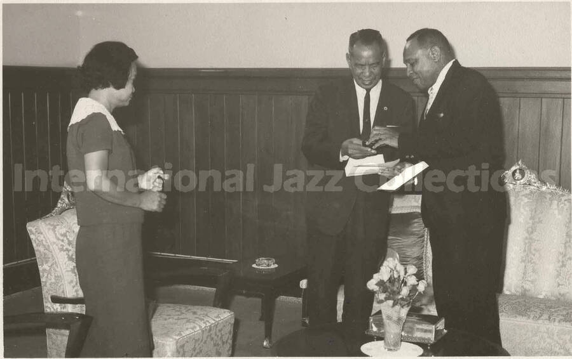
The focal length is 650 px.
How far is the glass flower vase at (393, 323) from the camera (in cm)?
243.8
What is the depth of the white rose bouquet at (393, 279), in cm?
242.0
